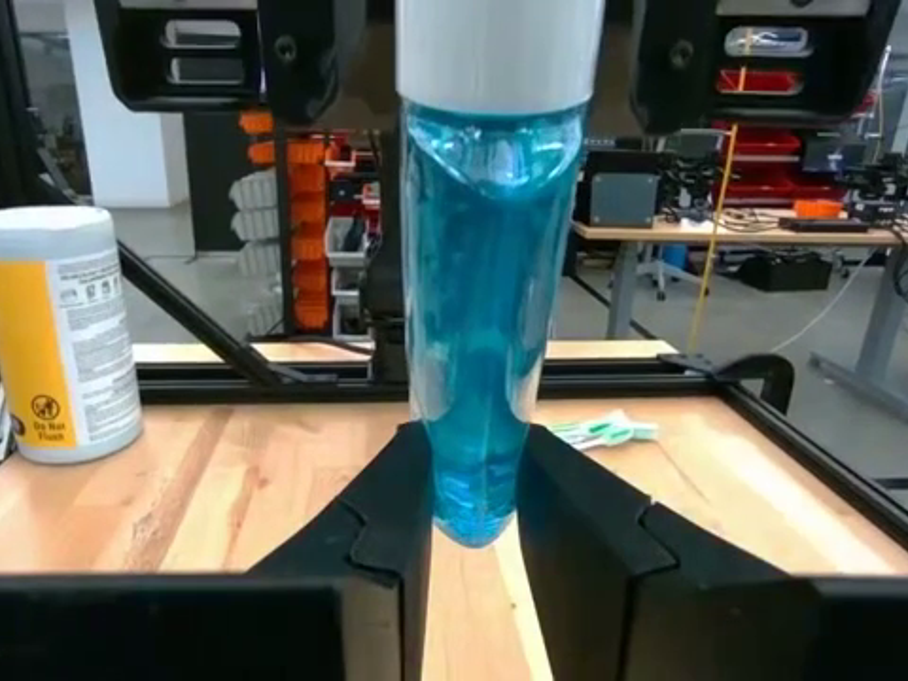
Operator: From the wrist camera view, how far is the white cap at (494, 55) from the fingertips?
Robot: 66 mm
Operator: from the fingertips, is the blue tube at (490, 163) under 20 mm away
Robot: no
